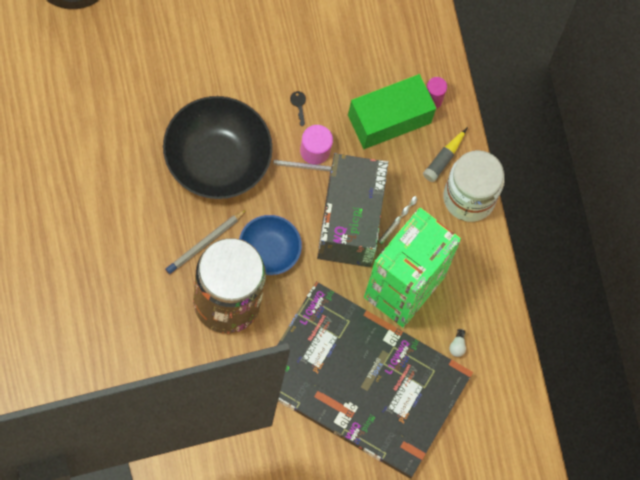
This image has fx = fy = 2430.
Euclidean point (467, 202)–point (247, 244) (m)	0.3
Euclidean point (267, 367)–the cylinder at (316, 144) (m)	0.6
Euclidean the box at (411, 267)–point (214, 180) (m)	0.3
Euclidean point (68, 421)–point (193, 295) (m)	0.5
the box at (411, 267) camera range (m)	3.0
